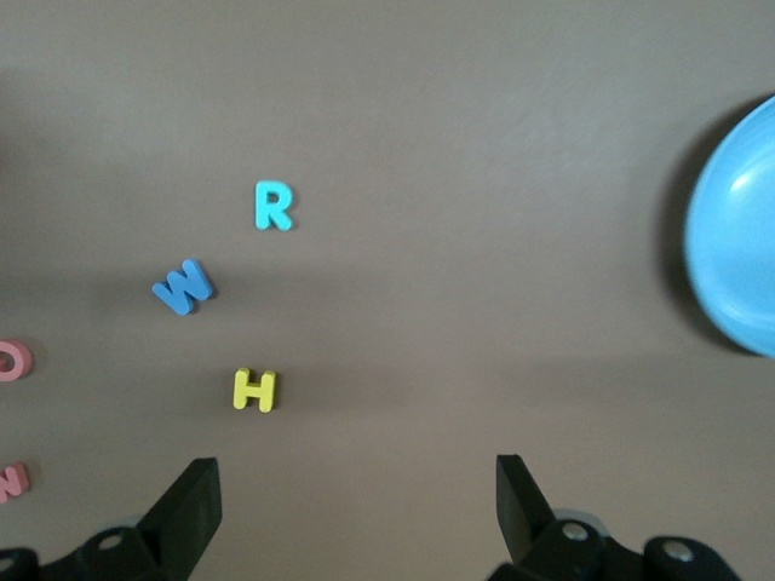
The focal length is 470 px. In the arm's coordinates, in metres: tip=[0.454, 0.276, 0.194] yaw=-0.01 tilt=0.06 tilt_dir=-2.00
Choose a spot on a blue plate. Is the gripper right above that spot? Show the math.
Blue plate: pixel (730, 220)
Going straight down, the gripper lands at: (379, 326)
Gap right in the picture ~ 0.258 m
Gap up in the picture ~ 0.079 m
Picture right, in the arm's axes = (cos(yaw), sin(yaw)) = (cos(-0.01), sin(-0.01)) = (1.000, -0.010)
Picture up, in the arm's axes = (-sin(yaw), cos(yaw)) = (0.010, 1.000)
Move = gap right * picture right + gap up * picture up = 0.258 * (1.000, -0.010) + 0.079 * (0.010, 1.000) = (0.259, 0.076) m
Target = tip + move = (0.454, 0.276) + (0.259, 0.076) = (0.713, 0.352) m
Length of the move = sqrt(0.259**2 + 0.076**2) = 0.270 m
Lined up (within 0.02 m)? 0.270 >= 0.02, so no
